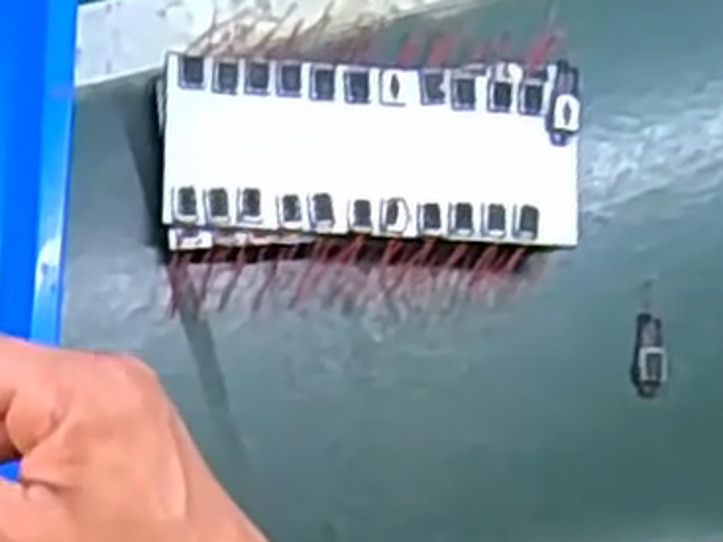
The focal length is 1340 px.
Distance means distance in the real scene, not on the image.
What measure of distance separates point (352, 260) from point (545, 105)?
0.119 metres

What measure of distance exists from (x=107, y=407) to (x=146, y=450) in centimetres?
1.7

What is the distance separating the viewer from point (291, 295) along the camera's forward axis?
2.158ft

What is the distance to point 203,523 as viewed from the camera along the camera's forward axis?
0.365m

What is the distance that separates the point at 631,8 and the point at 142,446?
0.453 meters

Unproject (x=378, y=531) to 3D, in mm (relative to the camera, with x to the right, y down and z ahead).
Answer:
(8, 125, 644)

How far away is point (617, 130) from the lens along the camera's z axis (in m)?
0.720

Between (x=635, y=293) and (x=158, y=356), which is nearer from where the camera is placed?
(x=158, y=356)

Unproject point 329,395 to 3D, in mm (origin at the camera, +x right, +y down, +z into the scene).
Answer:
(-16, 60, 649)

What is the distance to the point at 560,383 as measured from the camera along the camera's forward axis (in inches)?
27.19

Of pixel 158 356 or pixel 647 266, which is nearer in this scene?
pixel 158 356

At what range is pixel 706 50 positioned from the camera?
743 millimetres

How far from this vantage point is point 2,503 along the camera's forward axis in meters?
0.345

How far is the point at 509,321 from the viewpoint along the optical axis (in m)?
0.688

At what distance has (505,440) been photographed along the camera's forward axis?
672 millimetres

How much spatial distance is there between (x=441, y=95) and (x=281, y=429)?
0.575 feet

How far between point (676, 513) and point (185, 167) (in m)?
0.296

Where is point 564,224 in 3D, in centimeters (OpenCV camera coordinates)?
(9.4, -2.0, 66.7)

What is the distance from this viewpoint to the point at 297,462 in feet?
2.117

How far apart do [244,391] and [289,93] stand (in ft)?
0.466

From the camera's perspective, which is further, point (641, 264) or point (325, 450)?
point (641, 264)
